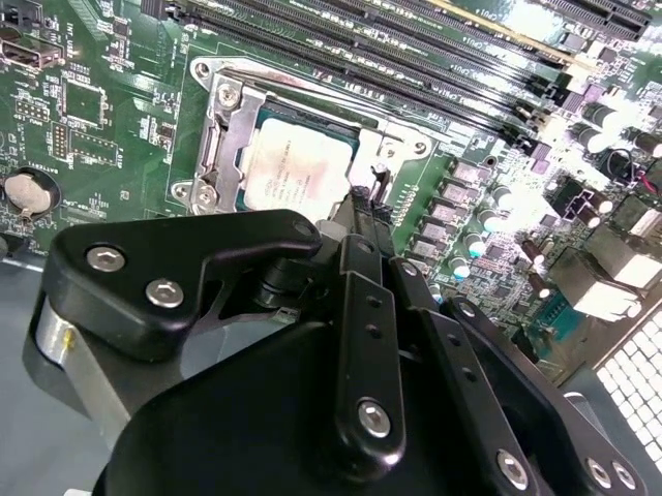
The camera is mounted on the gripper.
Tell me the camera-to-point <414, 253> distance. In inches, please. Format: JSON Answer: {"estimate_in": 7.8}
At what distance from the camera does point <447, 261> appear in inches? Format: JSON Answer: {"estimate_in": 8.2}
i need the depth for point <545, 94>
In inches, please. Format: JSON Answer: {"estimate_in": 5.9}
